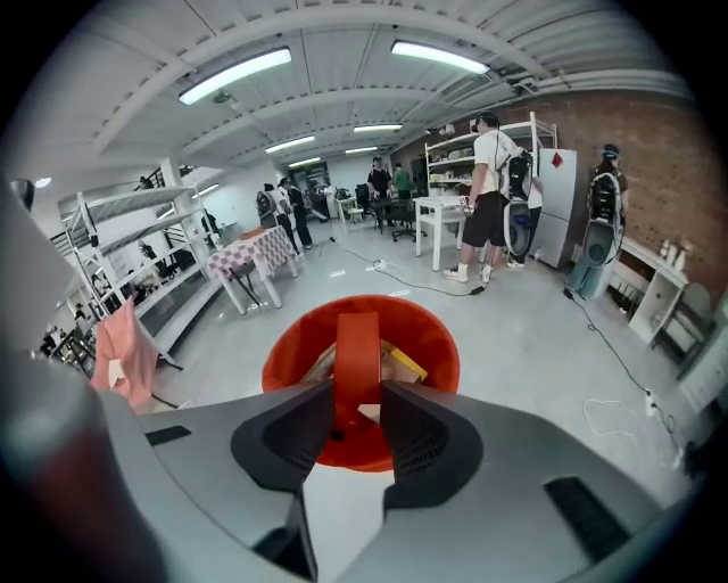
(1) what is distance of the red container to the camera
[centimetres] Return JSON.
Solution: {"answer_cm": 18.5}
